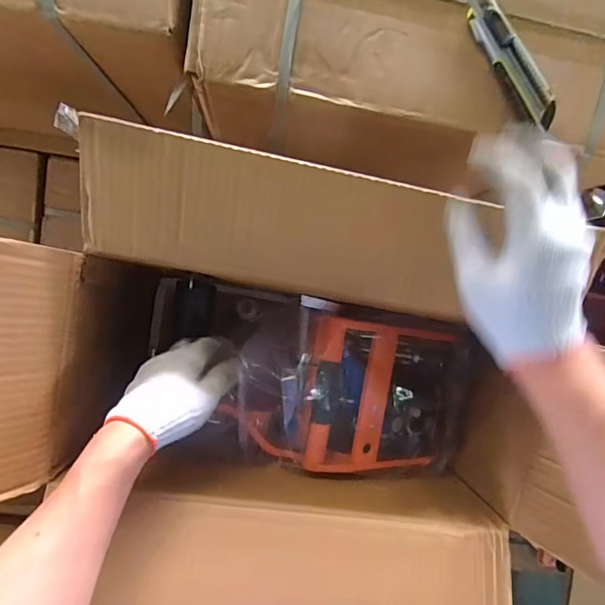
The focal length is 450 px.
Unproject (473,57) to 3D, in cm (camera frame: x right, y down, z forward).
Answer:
(17.6, -24.7, 47.7)

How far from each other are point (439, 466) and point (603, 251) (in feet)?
1.141

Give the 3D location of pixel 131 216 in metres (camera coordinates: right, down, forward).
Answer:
(-0.156, -0.076, 0.431)

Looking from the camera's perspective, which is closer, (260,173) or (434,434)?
(260,173)

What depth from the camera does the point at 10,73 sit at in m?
0.612

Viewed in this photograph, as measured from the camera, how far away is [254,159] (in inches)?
16.19

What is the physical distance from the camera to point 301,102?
18.69 inches

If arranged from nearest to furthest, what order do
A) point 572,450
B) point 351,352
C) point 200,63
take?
point 572,450 → point 200,63 → point 351,352

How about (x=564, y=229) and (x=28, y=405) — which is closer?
(x=564, y=229)

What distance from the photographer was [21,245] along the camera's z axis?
15.28 inches

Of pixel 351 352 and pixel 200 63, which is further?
pixel 351 352

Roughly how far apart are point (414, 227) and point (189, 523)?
391 mm

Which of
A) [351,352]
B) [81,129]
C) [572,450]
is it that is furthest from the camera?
[351,352]

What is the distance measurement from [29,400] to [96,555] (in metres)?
0.149

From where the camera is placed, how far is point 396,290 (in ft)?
1.508

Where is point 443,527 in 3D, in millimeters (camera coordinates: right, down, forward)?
(160, 255, 474)

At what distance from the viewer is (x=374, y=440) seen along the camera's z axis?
0.563 metres

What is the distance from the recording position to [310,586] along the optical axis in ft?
1.523

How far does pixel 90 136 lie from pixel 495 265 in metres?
0.348

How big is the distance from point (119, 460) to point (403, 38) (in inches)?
19.24

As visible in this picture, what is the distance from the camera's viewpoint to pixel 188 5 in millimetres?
466

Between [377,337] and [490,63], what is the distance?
1.022 feet

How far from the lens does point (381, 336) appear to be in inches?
21.60
